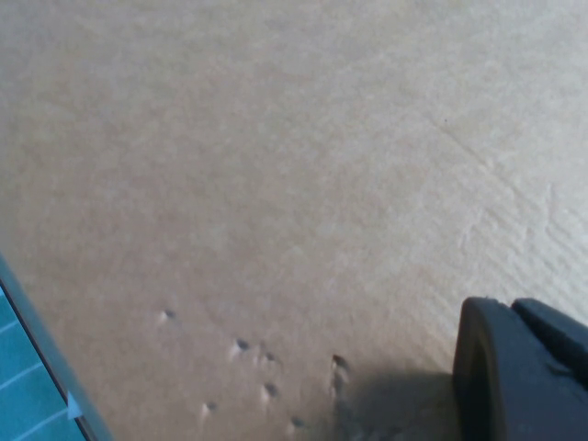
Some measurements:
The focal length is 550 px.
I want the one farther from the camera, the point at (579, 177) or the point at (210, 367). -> Of the pair the point at (579, 177) and the point at (210, 367), the one farther out is the point at (579, 177).
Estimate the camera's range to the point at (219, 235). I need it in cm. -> Along the camera's viewing axis, the point at (219, 235) is 13.9 centimeters out.
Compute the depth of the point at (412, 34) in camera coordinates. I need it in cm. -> The point at (412, 34) appears at a camera distance of 17.6 centimeters.
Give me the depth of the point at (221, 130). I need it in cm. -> The point at (221, 130) lies at roughly 15.5 centimeters from the camera.
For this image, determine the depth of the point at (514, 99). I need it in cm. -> In camera coordinates, the point at (514, 99) has a depth of 16.3 centimeters.
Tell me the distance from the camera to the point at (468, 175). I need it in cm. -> The estimated depth of the point at (468, 175) from the camera is 14.9 centimeters.
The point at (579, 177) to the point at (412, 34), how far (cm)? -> Taking depth into account, the point at (579, 177) and the point at (412, 34) are 6.6 centimeters apart.
